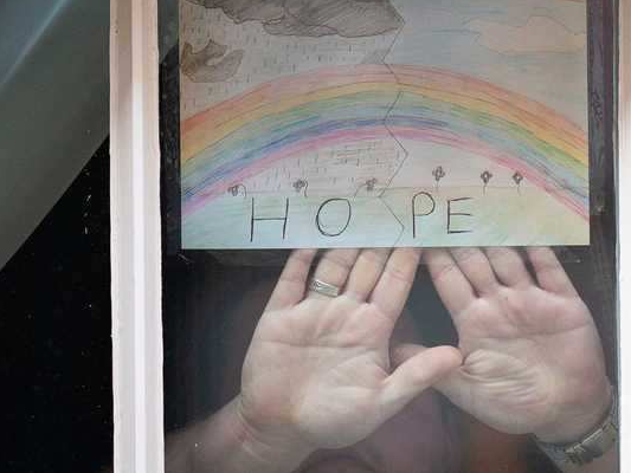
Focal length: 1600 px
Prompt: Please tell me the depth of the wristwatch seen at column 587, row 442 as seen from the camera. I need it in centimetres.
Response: Its depth is about 116.5 centimetres.

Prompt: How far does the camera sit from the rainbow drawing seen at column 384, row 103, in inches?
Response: About 45.4 inches from the camera.

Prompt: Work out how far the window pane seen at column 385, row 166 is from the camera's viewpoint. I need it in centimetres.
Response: The camera is 115.4 centimetres from the window pane seen at column 385, row 166.

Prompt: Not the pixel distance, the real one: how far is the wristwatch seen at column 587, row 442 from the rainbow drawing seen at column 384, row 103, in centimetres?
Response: Roughly 28.8 centimetres.

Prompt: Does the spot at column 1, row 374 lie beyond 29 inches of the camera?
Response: Yes

